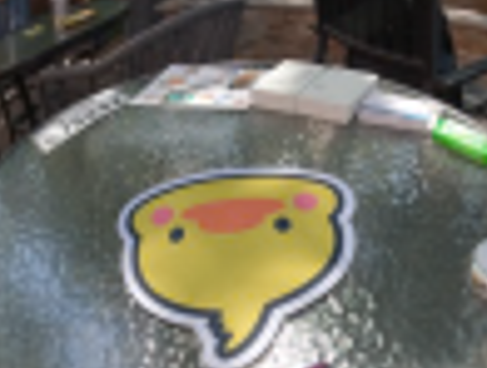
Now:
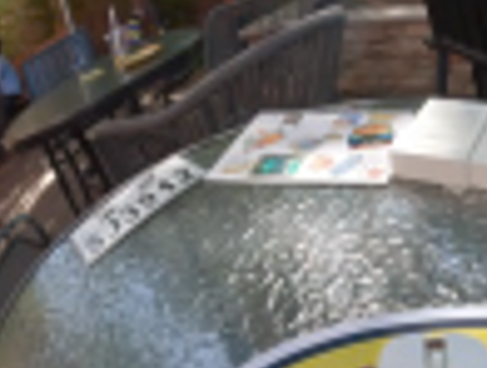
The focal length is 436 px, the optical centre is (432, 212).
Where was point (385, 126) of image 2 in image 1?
[254, 77]
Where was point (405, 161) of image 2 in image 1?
[258, 95]
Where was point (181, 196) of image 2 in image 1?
[113, 113]
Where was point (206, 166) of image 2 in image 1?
[130, 96]
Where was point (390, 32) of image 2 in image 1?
[289, 17]
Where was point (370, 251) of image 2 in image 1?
[227, 141]
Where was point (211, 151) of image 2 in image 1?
[133, 87]
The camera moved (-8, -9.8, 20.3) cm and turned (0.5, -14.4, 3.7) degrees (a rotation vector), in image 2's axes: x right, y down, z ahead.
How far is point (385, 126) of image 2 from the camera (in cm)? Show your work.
Same point in image 1: (254, 77)
Lens distortion: too large to triangulate
Depth ≈ 48.3 cm
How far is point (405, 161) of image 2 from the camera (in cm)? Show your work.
Same point in image 1: (258, 95)
Lens distortion: too large to triangulate
Depth ≈ 39.4 cm
